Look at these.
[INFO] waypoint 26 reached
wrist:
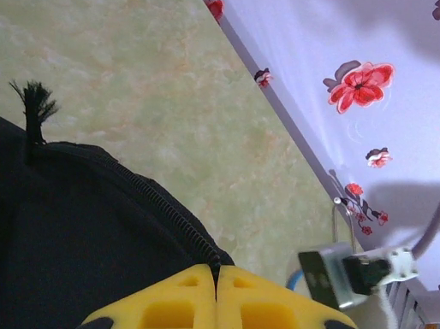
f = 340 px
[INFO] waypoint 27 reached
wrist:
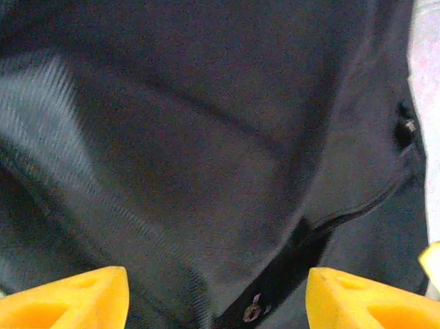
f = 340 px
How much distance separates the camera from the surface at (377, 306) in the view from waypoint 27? 7.1 centimetres
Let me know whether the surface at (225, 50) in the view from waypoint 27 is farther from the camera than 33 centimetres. nope
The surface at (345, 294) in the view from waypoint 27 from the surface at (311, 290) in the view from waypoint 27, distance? 1.8 centimetres
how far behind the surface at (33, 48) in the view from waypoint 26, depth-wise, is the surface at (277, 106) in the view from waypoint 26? 30.8 centimetres
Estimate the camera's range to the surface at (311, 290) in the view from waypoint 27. 9.1 centimetres
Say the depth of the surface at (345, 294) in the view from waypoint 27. 7.4 centimetres
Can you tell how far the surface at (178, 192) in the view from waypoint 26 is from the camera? 42.8 centimetres
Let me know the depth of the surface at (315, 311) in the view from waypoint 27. 8.8 centimetres
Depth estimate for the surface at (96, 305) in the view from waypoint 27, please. 7.2 centimetres
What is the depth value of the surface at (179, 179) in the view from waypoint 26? 43.7 centimetres
